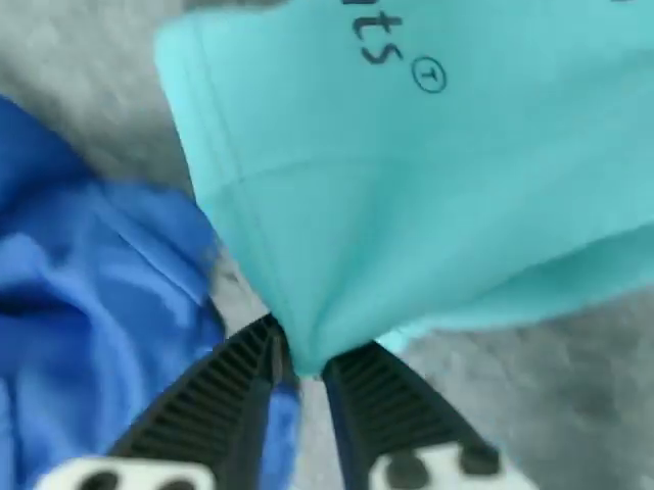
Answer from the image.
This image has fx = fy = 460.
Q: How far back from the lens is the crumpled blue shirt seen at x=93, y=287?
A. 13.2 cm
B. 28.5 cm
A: A. 13.2 cm
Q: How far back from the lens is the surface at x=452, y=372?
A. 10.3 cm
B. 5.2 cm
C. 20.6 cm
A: C. 20.6 cm
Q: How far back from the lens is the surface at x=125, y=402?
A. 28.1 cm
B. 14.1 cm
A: B. 14.1 cm
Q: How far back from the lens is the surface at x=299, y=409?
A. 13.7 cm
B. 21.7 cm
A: B. 21.7 cm
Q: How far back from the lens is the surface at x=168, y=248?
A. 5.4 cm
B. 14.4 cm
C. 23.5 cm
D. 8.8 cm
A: B. 14.4 cm
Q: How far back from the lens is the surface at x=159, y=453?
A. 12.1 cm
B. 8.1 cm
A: B. 8.1 cm
